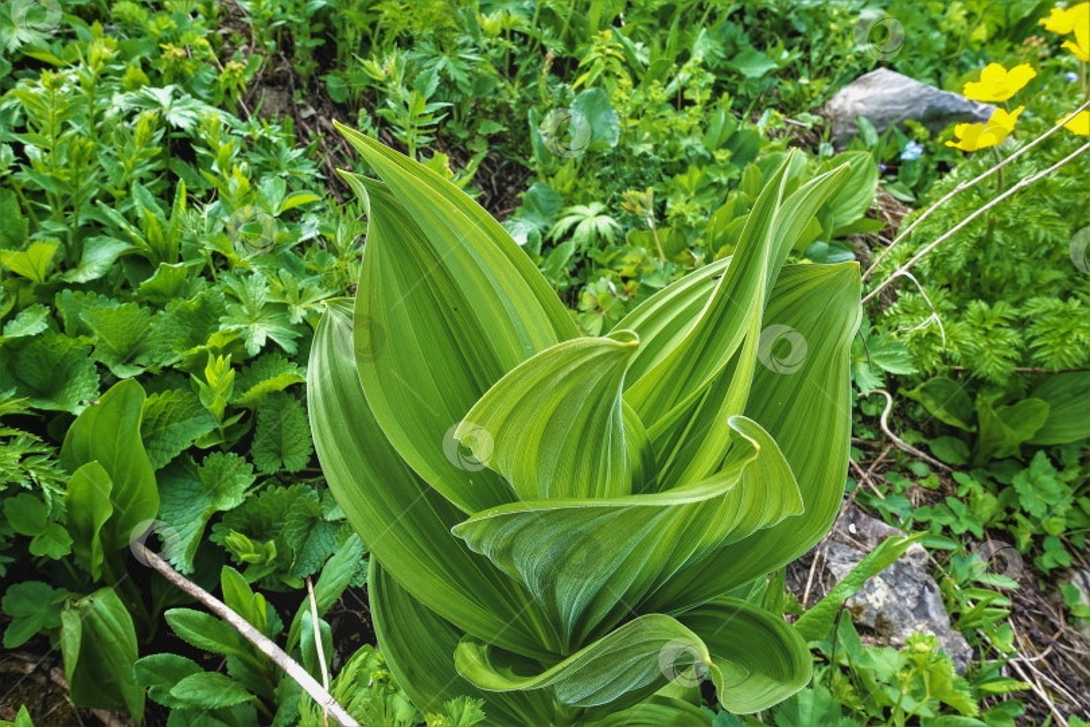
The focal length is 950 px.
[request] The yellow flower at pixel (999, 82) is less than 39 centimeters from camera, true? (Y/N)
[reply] N
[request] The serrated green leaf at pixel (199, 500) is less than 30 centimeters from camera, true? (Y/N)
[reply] N
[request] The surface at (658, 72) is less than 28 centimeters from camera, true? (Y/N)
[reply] N
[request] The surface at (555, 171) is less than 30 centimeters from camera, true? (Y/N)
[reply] N
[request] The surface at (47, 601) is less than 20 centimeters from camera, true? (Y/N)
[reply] N
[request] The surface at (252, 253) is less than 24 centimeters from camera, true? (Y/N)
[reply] N
